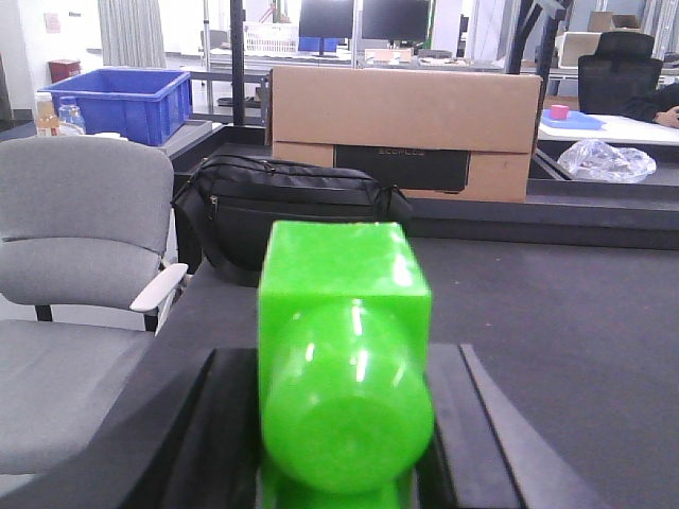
1. Measure how much further back the point at (35, 376) is relative to the glossy green block at (345, 280). Measure in centimeters. A rough figure will do. Reply in plain English. (Use "none" if it's out of view.)
By about 99 cm.
2. How far off is the blue bin from whoever took this picture, in centimeters? A rough figure will do. Reply in plain English. (Use "none" if it's out of view.)
It's roughly 146 cm from the lens.
3. Can you see the grey office chair? Return a boolean.
True
